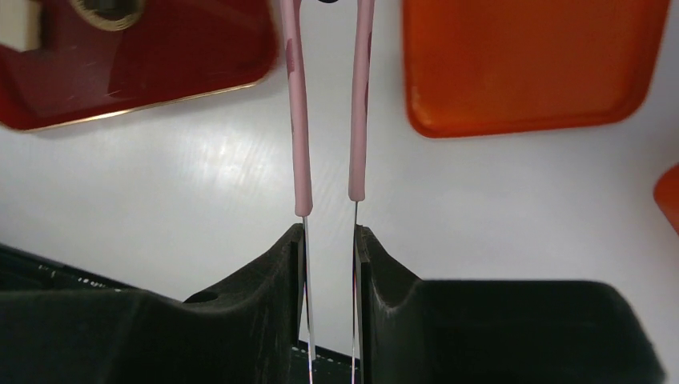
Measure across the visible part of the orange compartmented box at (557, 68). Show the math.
True size ≈ 19.0 cm
Edge pixels: (405, 68), (652, 68)
Size in the image = 652 - 405 = 247 px
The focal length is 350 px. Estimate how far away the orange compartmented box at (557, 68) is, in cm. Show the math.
Depth = focal length * true size / size in the image = 350 * 19.0 / 247 = 26.9 cm
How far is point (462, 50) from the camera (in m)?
0.263
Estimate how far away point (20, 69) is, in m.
0.269
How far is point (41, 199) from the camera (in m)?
0.313
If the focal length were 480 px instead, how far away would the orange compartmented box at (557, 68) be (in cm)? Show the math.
Depth = focal length * true size / size in the image = 480 * 19.0 / 247 = 36.9 cm
